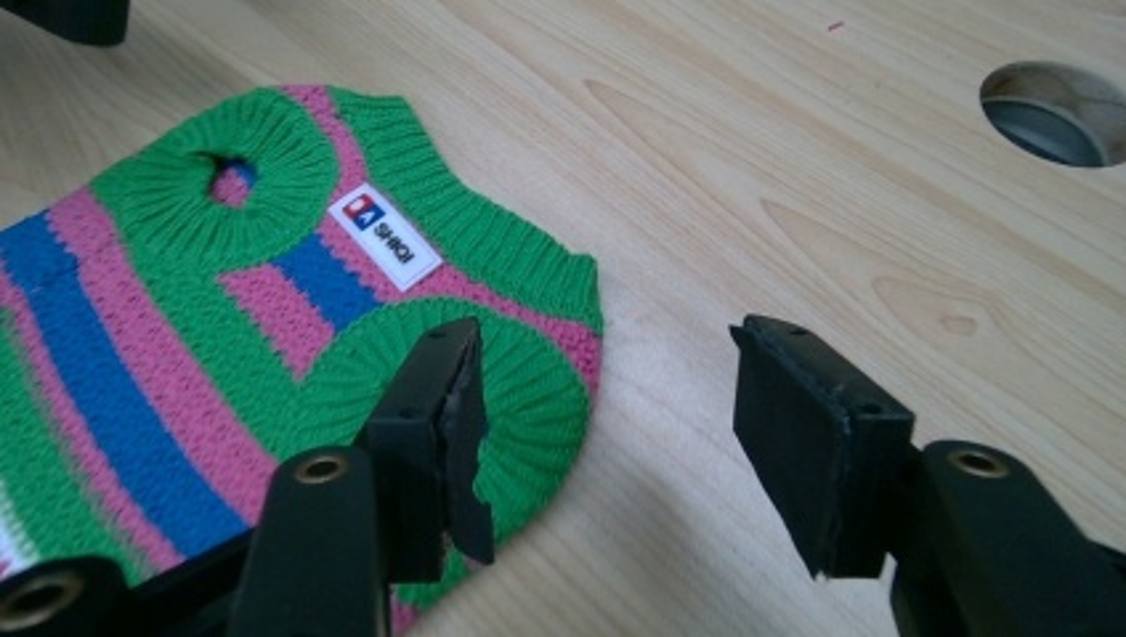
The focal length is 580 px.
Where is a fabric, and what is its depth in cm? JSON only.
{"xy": [213, 327], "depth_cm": 15.4}
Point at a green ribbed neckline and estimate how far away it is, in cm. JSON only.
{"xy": [505, 253], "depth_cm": 16.2}
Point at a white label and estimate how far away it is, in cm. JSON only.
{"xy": [365, 213], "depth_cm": 16.7}
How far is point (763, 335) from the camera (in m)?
0.092
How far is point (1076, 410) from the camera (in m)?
0.144
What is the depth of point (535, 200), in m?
0.180
